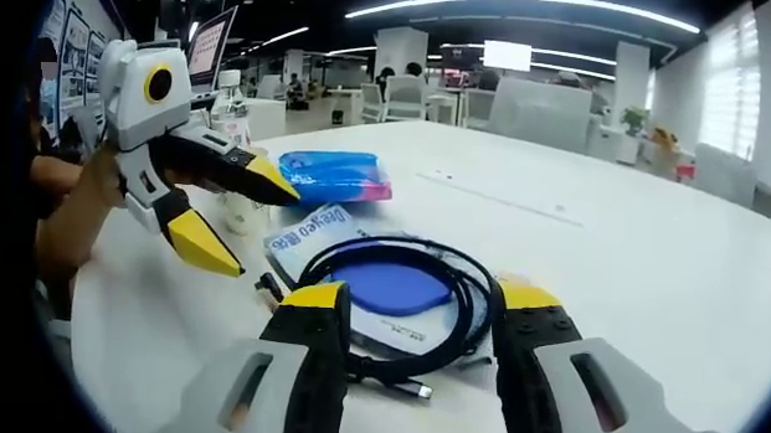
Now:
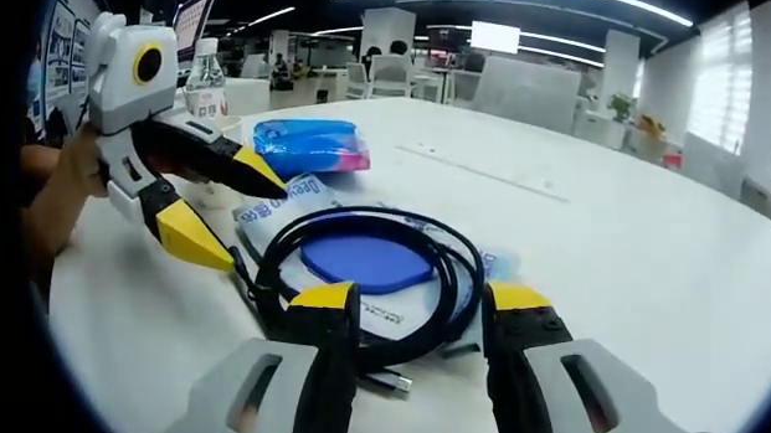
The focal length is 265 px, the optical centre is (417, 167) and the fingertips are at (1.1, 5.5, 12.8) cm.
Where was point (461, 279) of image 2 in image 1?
[477, 301]
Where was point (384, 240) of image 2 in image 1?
[406, 266]
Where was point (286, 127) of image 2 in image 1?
[310, 158]
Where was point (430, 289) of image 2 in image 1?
[449, 311]
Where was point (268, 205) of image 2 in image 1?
[298, 233]
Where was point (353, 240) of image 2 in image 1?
[378, 267]
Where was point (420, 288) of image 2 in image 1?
[440, 310]
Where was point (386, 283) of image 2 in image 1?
[410, 306]
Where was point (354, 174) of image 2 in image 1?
[377, 204]
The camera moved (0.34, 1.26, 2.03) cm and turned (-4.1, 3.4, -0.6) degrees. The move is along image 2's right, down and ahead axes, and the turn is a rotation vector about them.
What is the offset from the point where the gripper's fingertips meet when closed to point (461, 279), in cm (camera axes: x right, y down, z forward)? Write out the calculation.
Match in image 1: (477, 301)
Lens distortion: too large to triangulate
Depth ~ 16.3 cm
Right of the camera ~ 2.9 cm
Down from the camera ~ 7.4 cm
From the fingertips = (right, down, depth) - fingertips = (2.9, 7.4, 16.3) - (1.1, 5.5, 12.8) = (1.8, 1.9, 3.5) cm
Between the fingers? no
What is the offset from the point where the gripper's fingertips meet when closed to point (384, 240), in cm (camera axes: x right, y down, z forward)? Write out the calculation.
Match in image 1: (406, 266)
Lens distortion: small
With the camera's turn undone = (406, 266) rotated by (4.1, -3.4, 0.6) degrees = (390, 245)
Shift in x = 390 - 384 = 6 px, too small to triangulate
Depth ~ 19.4 cm
Right of the camera ~ -2.5 cm
Down from the camera ~ 5.5 cm
From the fingertips = (right, down, depth) - fingertips = (-2.5, 5.5, 19.4) - (1.1, 5.5, 12.8) = (-3.6, 0.0, 6.6) cm
Between the fingers? no
